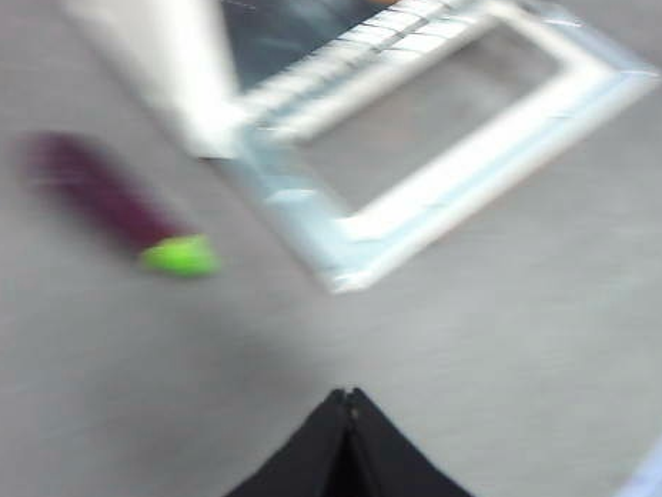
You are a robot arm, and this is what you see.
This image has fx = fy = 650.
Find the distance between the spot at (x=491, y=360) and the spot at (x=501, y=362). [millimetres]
6 millimetres.
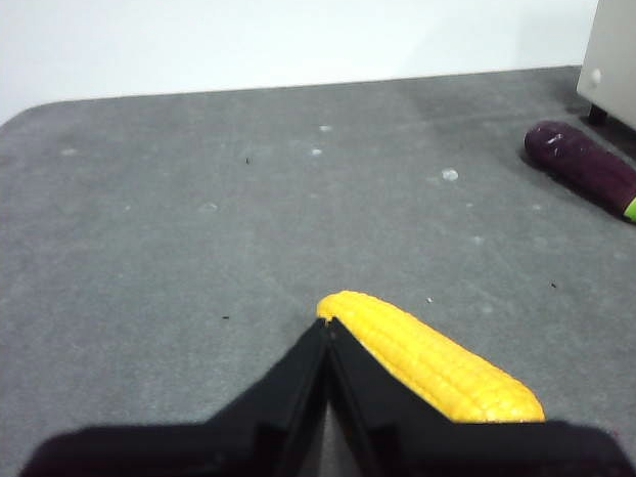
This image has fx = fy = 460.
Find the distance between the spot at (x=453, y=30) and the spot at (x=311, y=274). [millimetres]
553 millimetres.
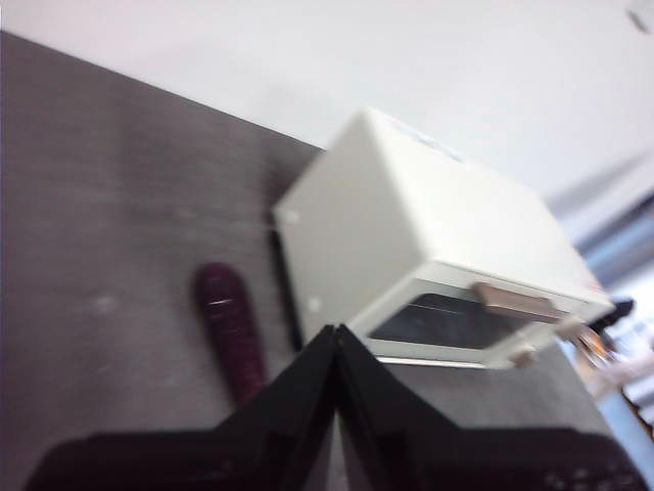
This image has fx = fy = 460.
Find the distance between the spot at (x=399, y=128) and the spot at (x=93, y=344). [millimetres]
358 millimetres.
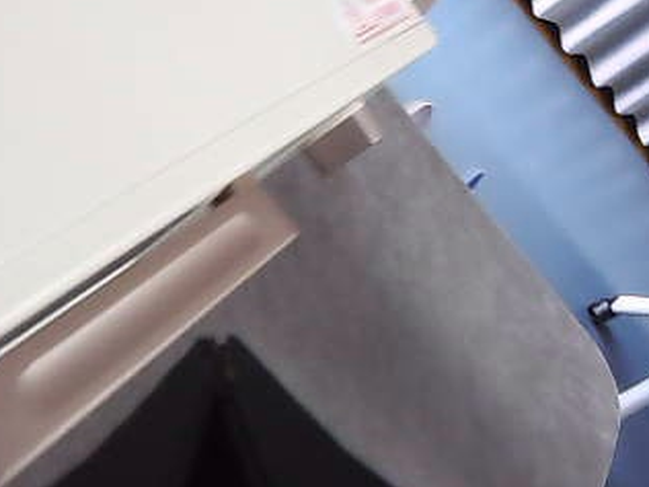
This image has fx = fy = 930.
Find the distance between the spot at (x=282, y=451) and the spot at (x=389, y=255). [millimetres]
566 millimetres.
